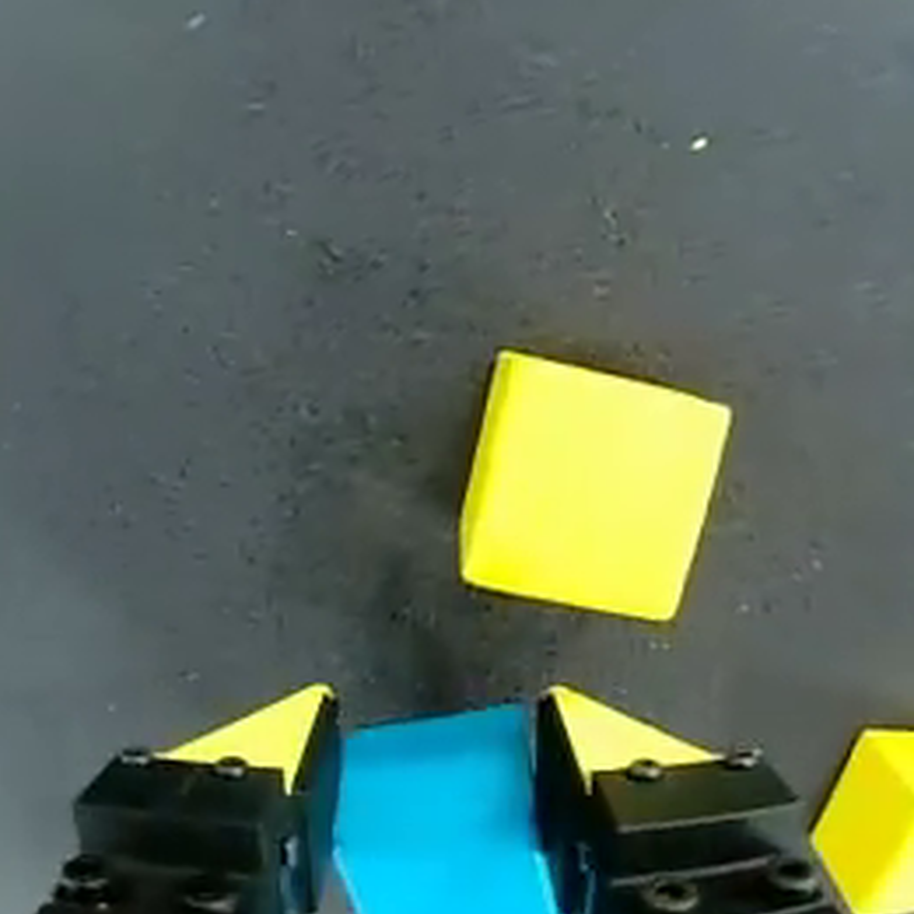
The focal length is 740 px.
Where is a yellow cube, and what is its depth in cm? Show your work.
Location: (593, 464)
Endpoints: (564, 599), (615, 381)
Span in the image = sqrt((615 - 564)**2 + (599 - 381)**2) = 224 px
Actual span ~ 2.9 cm
Distance from the camera = focal length * actual span / span in the image = 740 * 2.9 / 224 = 9.6 cm
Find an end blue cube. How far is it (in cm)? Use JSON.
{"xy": [439, 856], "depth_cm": 9.6}
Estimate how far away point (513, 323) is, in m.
0.12
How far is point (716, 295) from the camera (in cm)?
11.6
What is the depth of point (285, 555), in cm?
12.6
